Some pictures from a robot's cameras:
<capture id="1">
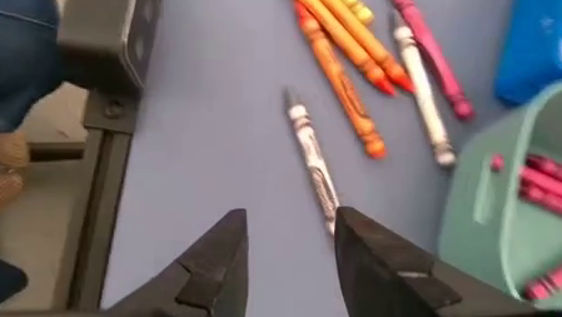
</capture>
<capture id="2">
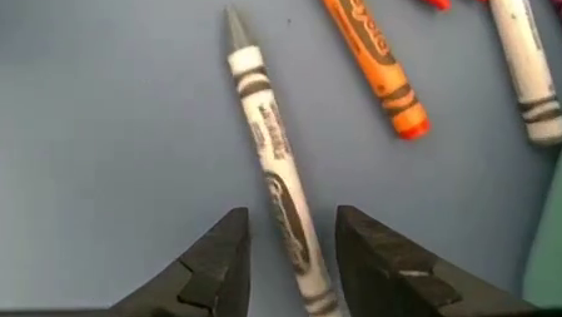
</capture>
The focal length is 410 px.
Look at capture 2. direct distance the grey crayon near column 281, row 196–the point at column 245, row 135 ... 2 centimeters
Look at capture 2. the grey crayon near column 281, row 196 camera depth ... 11 centimeters
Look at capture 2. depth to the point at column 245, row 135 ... 11 centimeters
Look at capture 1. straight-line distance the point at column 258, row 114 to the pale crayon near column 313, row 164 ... 4 centimeters
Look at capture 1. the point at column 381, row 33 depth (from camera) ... 23 centimeters
